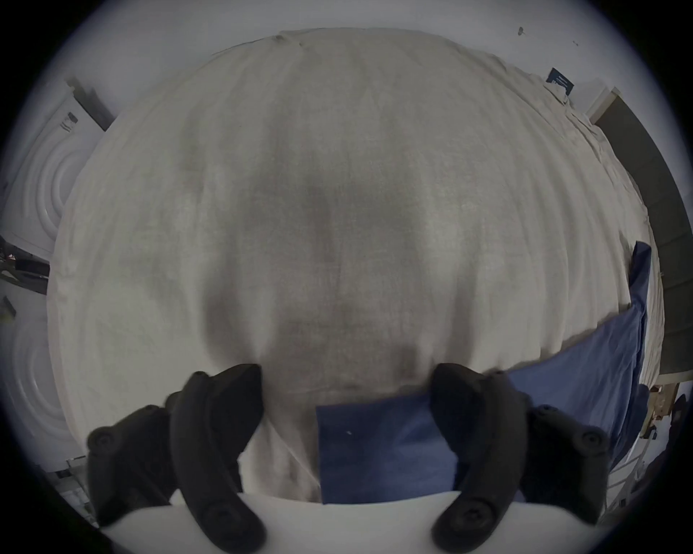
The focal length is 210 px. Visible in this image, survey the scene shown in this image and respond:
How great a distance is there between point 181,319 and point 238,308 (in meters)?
0.045

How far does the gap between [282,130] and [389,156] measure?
0.278 feet

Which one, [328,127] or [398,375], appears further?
[328,127]

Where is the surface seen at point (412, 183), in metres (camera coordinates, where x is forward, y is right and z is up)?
(0.114, 0.040, 0.058)

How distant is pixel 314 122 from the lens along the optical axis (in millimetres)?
127

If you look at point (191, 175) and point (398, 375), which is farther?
point (191, 175)

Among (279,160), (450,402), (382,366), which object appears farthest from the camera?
(279,160)

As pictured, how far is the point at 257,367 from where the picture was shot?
0.092m

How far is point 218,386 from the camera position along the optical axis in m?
0.062

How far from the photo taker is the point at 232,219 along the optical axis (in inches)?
4.29

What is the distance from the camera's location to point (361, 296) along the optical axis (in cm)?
10.0

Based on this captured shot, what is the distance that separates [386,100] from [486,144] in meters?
0.095

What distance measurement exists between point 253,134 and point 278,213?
8.6 centimetres

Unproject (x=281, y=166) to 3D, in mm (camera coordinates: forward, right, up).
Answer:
(117, -42, 72)

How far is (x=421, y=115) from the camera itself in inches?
5.15

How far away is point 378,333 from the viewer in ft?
0.317

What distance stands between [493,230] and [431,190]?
4.8cm

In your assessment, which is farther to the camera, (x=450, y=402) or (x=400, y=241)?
(x=400, y=241)

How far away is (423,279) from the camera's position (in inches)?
3.99

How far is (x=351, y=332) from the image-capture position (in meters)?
0.097

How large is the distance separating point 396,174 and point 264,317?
0.113 m

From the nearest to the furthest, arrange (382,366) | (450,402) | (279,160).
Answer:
(450,402) → (382,366) → (279,160)

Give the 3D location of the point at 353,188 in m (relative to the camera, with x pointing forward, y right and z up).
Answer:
(0.113, 0.004, 0.052)
